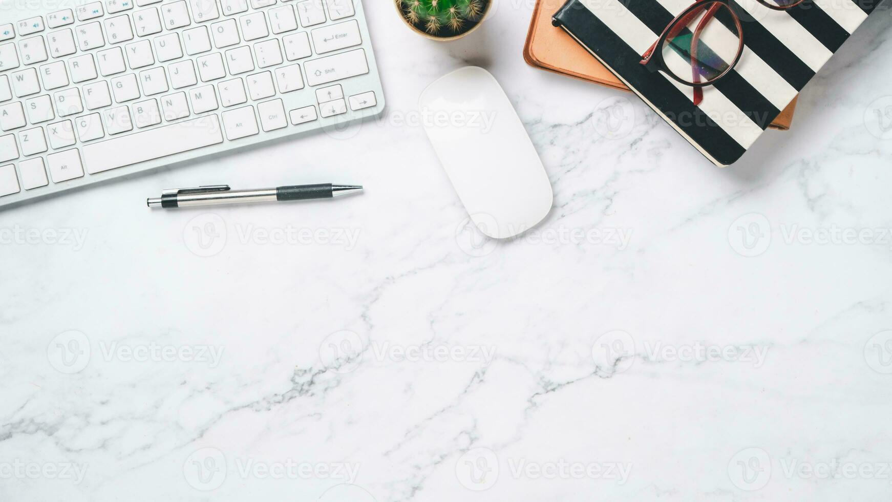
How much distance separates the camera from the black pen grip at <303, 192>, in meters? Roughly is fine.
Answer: 0.45 m
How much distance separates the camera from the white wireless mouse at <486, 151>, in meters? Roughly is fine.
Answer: 0.44 m
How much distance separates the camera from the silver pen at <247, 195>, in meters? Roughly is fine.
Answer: 0.45 m
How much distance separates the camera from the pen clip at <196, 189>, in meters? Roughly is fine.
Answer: 0.45 m
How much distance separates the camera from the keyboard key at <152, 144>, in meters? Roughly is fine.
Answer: 0.44 m
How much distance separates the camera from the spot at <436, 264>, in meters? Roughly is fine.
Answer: 0.46 m
